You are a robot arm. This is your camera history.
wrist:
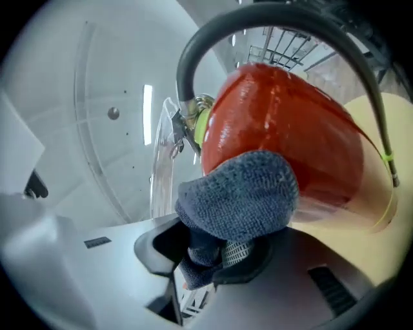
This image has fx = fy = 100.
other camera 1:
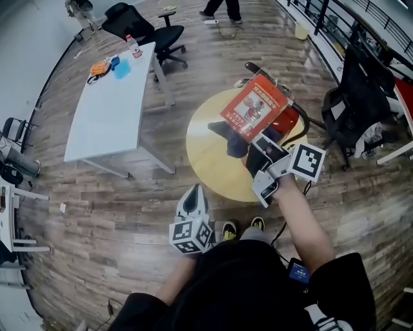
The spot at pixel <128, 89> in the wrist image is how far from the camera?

1.64m

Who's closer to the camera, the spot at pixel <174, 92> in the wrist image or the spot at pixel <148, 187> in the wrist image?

the spot at pixel <174, 92> in the wrist image

